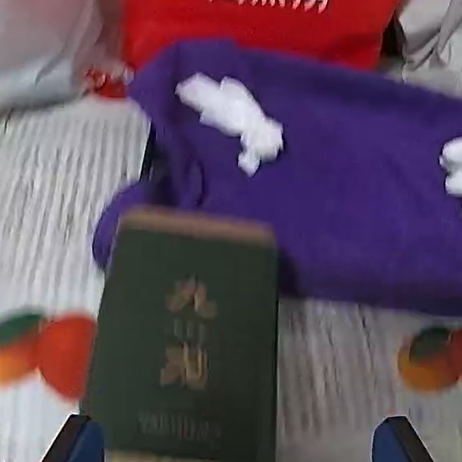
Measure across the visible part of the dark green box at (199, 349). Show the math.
Actual span: about 7.7 cm
Endpoints: (91, 345), (276, 352)
Apparent span = sqrt((276 - 91)^2 + (352 - 345)^2) = 185 px
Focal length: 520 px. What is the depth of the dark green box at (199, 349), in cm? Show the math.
Depth = focal length * actual span / apparent span = 520 * 7.7 / 185 = 21.6 cm
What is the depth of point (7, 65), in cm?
30.5
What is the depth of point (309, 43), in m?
0.40
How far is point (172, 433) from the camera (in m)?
0.19
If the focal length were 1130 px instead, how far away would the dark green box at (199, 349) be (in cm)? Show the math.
Depth = focal length * actual span / apparent span = 1130 * 7.7 / 185 = 47.0 cm
